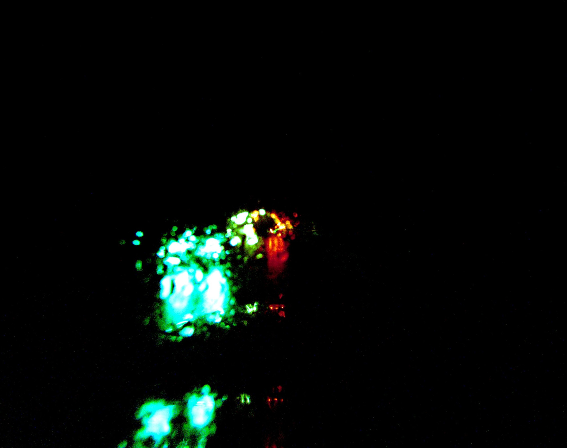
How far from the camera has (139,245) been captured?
10.7m

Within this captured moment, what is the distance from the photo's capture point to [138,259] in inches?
364

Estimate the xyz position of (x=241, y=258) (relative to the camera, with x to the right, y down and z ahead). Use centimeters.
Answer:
(-203, 154, 941)

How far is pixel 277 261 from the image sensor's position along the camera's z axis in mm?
8322

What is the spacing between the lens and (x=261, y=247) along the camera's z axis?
1338 cm

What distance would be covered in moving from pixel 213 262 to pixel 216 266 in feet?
4.89

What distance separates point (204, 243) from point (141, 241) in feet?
13.4

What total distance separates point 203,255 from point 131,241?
3.88 meters

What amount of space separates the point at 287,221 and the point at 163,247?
142 ft

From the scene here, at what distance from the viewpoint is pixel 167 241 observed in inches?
532

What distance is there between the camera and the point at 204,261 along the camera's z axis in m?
9.26

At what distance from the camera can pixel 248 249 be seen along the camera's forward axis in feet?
41.1

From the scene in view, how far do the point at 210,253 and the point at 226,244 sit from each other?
80 centimetres

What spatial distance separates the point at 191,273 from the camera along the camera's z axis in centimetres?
910

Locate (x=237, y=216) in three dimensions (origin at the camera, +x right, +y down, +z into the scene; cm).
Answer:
(-1904, -219, 7991)

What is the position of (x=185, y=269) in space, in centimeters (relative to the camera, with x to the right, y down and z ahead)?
(-353, 159, 732)

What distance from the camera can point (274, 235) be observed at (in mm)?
25857

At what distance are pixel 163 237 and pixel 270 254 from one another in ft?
24.5
